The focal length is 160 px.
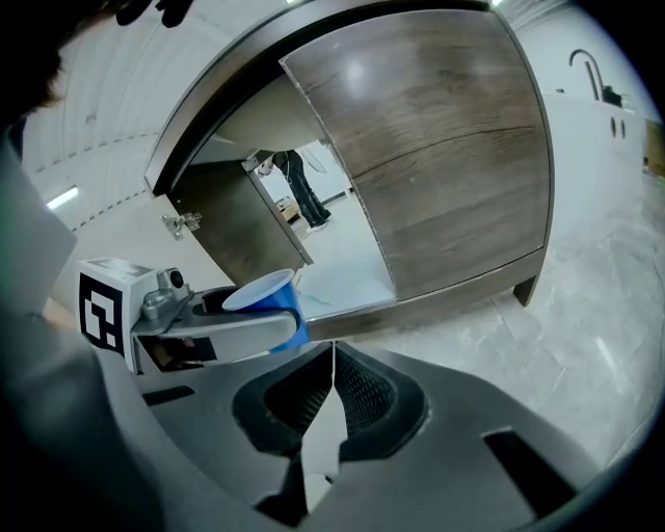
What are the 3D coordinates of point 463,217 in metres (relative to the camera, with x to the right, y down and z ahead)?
(0.202, -0.075, 0.198)

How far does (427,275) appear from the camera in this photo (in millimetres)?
267

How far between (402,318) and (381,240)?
202mm

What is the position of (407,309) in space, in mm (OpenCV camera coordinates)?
(159, 93, 315)

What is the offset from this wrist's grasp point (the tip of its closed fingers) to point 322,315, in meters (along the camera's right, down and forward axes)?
(-0.021, 0.071, 0.276)

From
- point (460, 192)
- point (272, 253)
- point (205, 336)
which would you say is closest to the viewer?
point (205, 336)

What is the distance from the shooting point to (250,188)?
0.554 meters

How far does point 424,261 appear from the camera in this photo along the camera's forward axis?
0.251m

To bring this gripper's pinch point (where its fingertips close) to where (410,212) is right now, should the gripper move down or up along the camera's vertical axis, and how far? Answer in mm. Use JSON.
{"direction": "up", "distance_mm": 131}

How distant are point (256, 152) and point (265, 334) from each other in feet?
2.401

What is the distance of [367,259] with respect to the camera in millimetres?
482

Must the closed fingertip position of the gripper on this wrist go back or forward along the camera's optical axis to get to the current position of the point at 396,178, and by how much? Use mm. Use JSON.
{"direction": "forward", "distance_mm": 80}

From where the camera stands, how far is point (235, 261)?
407mm

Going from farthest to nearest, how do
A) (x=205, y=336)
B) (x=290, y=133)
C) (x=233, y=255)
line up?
(x=233, y=255), (x=290, y=133), (x=205, y=336)

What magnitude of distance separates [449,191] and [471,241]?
0.101 meters

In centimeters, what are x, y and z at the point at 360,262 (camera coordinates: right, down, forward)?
(8.3, -1.1, 48.9)

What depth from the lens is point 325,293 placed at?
17.60 inches

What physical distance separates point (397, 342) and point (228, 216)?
0.645m

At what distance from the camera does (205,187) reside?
36.0cm

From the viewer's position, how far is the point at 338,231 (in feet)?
5.122

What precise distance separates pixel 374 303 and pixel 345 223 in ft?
4.577

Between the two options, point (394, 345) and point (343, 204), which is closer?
point (394, 345)

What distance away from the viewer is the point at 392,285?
351 millimetres

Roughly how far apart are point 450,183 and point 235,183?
24.88 inches

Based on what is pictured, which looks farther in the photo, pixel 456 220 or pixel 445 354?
pixel 445 354

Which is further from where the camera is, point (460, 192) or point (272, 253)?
point (272, 253)

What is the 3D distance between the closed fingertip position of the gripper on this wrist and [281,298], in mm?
46
